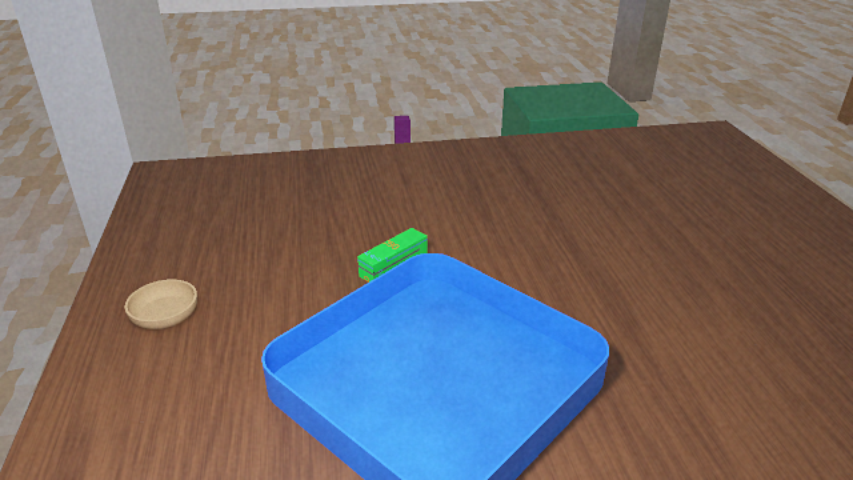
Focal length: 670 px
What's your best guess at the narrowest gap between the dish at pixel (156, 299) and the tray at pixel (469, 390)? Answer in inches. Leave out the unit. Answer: 5
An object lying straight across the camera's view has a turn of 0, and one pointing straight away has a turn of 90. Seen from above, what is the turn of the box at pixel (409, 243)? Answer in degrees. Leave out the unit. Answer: 46
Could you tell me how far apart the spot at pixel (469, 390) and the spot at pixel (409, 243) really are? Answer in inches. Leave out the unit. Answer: 9
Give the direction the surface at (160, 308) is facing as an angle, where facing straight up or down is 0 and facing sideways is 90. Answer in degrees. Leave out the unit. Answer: 0
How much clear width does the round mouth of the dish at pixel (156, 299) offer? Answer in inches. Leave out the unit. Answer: 3
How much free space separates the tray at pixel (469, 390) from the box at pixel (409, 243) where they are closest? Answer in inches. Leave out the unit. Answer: 1
